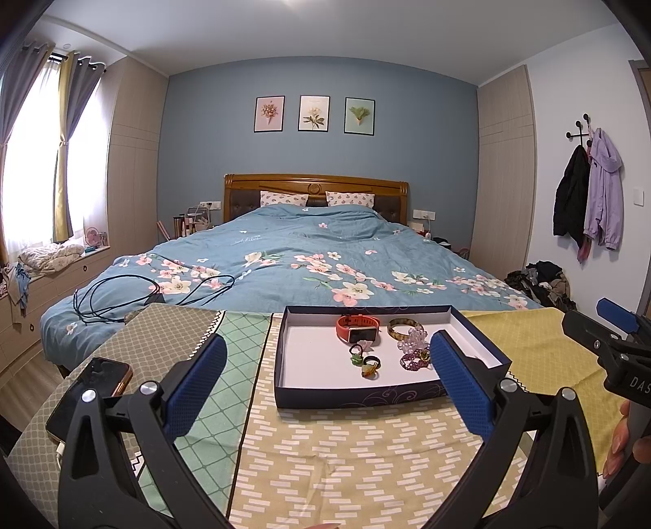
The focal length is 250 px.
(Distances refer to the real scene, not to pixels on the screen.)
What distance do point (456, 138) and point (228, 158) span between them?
2.453 meters

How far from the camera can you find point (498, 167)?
6.400ft

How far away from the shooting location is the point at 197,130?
2189 mm

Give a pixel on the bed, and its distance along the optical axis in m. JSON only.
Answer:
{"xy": [309, 264], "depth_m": 0.848}

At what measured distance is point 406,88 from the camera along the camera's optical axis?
2096 mm

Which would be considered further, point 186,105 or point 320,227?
point 186,105

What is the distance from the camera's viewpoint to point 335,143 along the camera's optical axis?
2.271m

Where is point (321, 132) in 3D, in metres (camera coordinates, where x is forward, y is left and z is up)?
(2.239, 0.064, 1.277)

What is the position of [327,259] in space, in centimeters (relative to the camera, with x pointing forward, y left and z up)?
(98.4, 0.0, 1.1)

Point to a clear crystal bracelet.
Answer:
(413,337)

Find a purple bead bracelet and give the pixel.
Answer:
(414,360)

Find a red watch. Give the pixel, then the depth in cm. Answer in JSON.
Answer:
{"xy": [358, 329], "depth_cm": 34.9}

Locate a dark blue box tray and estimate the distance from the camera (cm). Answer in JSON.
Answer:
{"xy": [358, 396], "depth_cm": 22.8}

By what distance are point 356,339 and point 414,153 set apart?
8.055 ft

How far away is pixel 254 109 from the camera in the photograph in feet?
7.070

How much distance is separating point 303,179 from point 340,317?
2.118m

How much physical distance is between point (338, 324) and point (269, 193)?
2064mm

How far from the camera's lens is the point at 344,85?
2.099 m

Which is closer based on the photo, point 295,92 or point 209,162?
point 295,92

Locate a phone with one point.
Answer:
(101, 374)

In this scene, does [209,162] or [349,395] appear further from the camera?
[209,162]

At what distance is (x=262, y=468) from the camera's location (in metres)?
0.152

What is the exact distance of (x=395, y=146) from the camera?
7.473 feet
